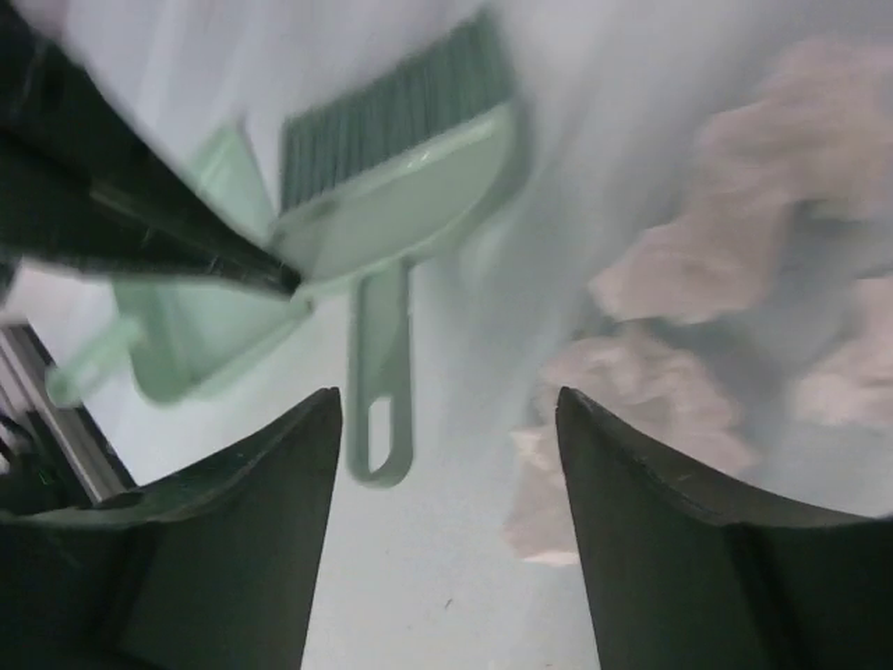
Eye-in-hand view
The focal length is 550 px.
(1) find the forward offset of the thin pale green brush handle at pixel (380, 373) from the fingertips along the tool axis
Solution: 24 millimetres.
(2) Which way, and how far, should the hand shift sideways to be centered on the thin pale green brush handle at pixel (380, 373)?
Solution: 23 millimetres left.
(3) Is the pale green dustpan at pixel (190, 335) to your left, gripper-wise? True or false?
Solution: True.
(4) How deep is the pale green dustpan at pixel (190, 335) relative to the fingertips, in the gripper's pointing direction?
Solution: 143 millimetres.
